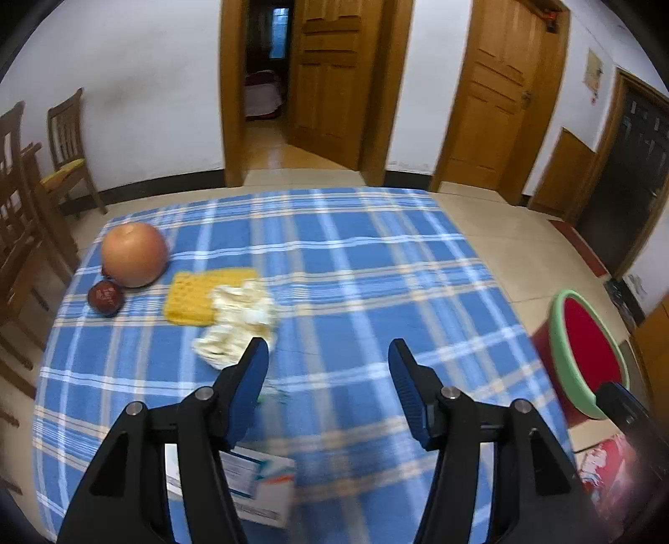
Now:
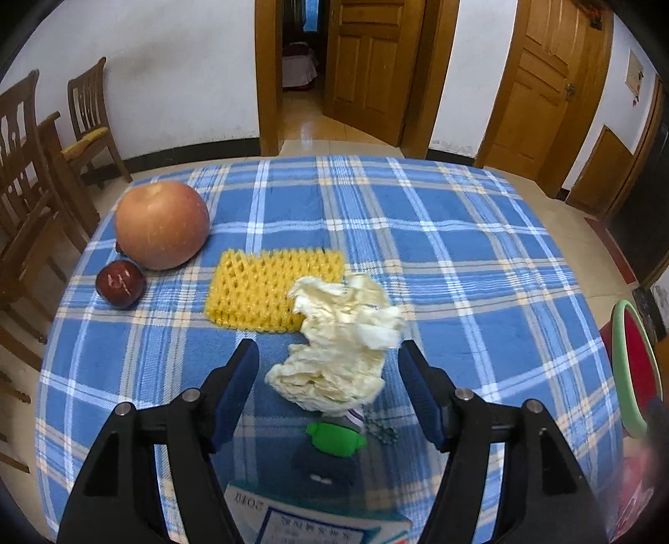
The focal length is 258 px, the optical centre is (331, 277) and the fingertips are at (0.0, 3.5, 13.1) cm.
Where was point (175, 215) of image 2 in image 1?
[143, 248]
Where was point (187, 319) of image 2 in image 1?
[153, 320]
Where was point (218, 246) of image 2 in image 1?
[174, 269]
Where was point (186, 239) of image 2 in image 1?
[151, 265]
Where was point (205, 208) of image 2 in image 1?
[165, 242]
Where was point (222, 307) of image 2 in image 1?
[175, 311]
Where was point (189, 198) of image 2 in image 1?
[153, 235]
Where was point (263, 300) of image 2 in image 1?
[202, 304]
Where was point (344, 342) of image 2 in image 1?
[239, 323]
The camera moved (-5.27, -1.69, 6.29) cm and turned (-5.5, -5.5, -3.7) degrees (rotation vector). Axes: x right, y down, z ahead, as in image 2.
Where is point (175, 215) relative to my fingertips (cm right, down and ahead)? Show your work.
Same point in image 1: (143, 248)
Lens distortion: too large to triangulate
Estimated depth ≈ 14.6 cm
Right of the camera ≈ -10.5 cm
Down from the camera ≈ -4.1 cm
Offset = (right, down, depth) − fingertips = (-10.5, -4.1, 14.6) − (0.0, 3.5, 13.1) = (-10.5, -7.6, 1.5) cm
Would closing now pinch that exact spot? no
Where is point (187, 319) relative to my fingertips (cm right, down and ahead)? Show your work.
Same point in image 1: (153, 320)
Lens distortion: too large to triangulate
Estimated depth ≈ 15.2 cm
Right of the camera ≈ -9.7 cm
Down from the camera ≈ 2.8 cm
Offset = (right, down, depth) − fingertips = (-9.7, 2.8, 15.2) − (0.0, 3.5, 13.1) = (-9.7, -0.7, 2.1) cm
Would closing now pinch that exact spot? no
